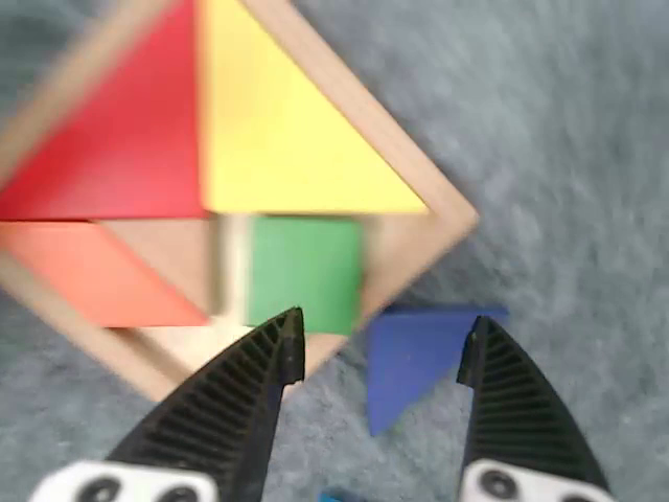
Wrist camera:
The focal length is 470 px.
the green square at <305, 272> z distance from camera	6 in.
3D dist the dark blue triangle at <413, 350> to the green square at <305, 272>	2 in.
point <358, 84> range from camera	6 in.
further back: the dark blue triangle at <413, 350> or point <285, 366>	The dark blue triangle at <413, 350>.
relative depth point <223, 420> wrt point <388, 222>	-3 in.
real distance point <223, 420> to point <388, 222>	4 in.
